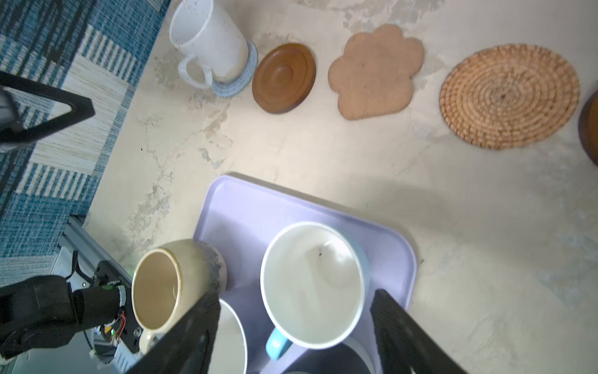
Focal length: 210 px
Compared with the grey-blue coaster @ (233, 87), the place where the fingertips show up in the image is lower.
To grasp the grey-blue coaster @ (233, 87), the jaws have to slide left.
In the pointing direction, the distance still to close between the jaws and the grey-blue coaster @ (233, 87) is 353 mm.
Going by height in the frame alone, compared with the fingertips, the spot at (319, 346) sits lower.
